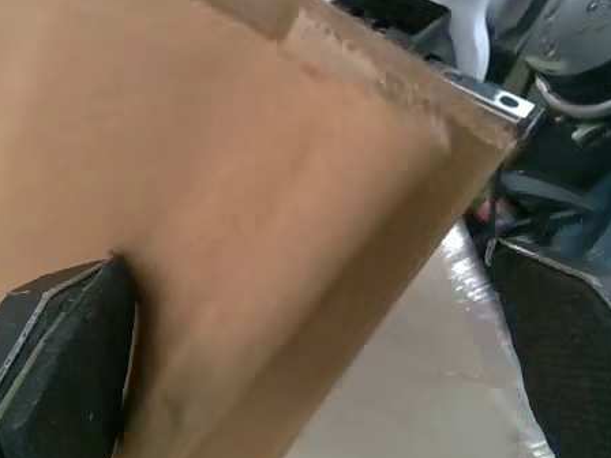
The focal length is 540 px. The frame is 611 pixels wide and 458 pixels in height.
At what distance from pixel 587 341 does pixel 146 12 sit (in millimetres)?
82

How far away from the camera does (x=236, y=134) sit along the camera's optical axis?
3.20 inches

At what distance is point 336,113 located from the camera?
0.073m

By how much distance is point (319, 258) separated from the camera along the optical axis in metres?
0.076

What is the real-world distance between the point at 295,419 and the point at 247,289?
28mm

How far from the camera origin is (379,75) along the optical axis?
72 millimetres

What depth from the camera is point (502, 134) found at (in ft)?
0.247

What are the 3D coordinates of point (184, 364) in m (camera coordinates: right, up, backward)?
(-0.018, -0.021, -0.081)

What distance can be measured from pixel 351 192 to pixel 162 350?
0.038 meters

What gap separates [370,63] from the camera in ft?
0.238

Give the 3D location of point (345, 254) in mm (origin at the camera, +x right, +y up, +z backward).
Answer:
(5, -3, -76)

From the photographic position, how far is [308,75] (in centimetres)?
7.5

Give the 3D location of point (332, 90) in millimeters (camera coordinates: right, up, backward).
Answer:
(3, 19, -73)

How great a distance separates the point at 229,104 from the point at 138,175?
2.0 centimetres

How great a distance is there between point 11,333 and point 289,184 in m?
0.041

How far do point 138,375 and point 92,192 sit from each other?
33mm

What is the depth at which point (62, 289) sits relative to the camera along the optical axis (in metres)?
0.070

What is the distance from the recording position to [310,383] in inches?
3.45
